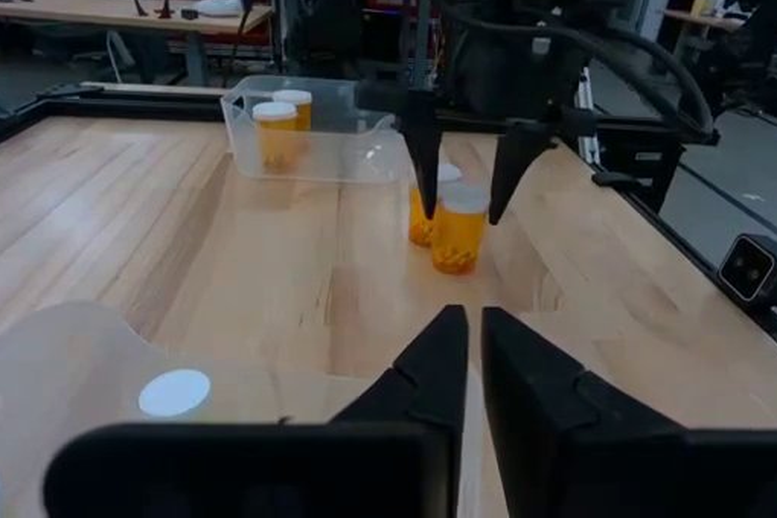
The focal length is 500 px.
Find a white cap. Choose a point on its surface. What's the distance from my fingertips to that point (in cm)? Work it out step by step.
Where the fingertips would meet: pixel (482, 335), depth ≈ 11.0 cm
White cap: pixel (174, 395), depth ≈ 20.3 cm
Ahead = object depth - fingertip depth = 20.3 - 11.0 = 9.3 cm
Right of the fingertips ≈ -11.9 cm
Down from the fingertips ≈ 4.2 cm
Distance = √(ahead² + right² + down²) = √(9.3² + (-11.9)² + 4.2²) = 15.7 cm
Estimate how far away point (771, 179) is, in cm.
276.3
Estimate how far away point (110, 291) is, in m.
0.359
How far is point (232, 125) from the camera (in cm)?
51.7
